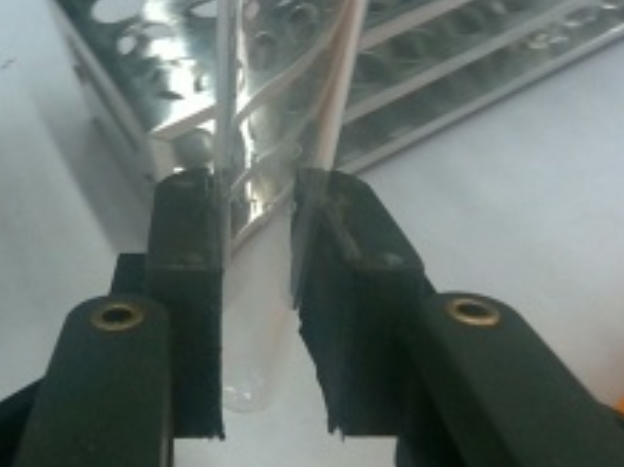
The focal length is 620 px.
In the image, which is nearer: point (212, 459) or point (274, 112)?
point (274, 112)

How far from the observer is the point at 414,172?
0.851 feet

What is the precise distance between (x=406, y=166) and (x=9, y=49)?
0.707ft

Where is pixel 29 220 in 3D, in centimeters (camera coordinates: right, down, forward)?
(-11.7, -0.5, 24.4)

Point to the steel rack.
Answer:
(468, 15)

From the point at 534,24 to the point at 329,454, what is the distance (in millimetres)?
178

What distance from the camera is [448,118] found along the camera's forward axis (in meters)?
0.26

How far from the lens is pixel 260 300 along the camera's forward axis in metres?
0.10

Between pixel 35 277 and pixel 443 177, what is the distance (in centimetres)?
16.5

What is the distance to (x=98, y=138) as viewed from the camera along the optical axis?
0.888 ft

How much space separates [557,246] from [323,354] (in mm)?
174

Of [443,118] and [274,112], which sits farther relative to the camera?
[443,118]

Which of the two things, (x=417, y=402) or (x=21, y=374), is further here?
(x=21, y=374)

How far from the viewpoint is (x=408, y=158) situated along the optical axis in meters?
0.26

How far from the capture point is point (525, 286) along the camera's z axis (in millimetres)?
229

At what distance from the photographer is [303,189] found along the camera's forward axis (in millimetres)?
82

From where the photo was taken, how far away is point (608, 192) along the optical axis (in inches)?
10.02

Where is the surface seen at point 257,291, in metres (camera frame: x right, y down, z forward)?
(-0.009, 0.009, 0.095)

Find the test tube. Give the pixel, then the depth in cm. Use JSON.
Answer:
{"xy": [280, 101], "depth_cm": 7.4}
